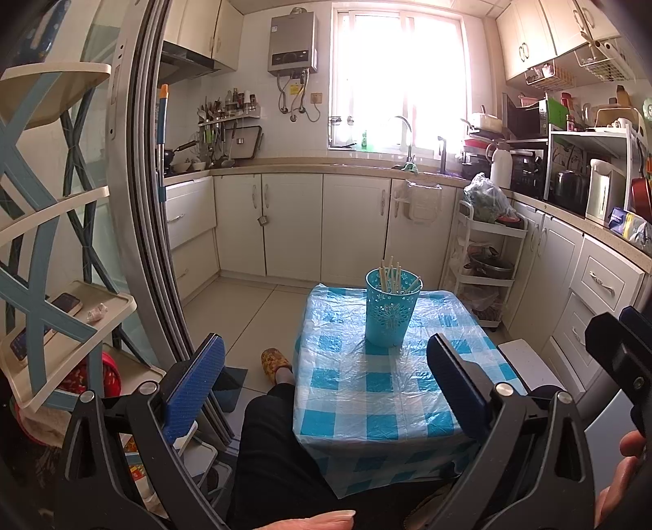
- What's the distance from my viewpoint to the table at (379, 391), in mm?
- The table at (379, 391) sits about 436 mm away.
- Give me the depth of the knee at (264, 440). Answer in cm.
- Roughly 33.1 cm from the viewpoint.
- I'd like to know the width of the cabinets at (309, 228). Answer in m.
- Just about 0.354 m.
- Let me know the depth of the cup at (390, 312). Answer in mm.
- 509 mm or so.
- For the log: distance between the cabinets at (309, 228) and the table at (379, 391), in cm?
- That's roughly 111.4 cm.
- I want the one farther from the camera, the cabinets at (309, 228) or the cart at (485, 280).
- I'd go with the cabinets.
